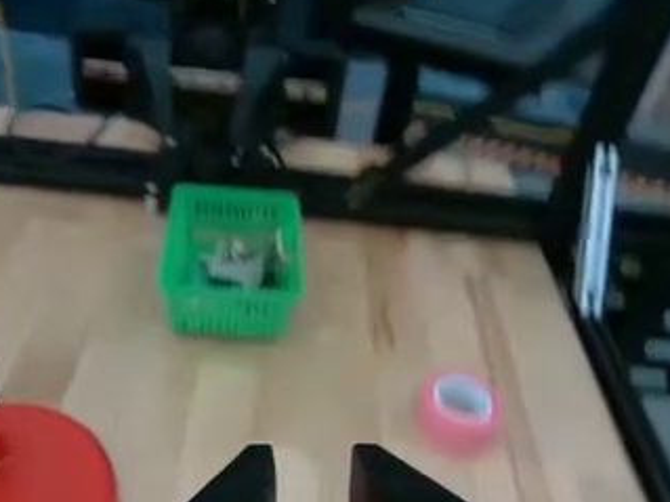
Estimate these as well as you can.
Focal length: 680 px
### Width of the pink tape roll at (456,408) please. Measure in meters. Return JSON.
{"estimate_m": 0.058}

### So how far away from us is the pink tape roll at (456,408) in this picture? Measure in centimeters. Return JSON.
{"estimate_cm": 52.4}

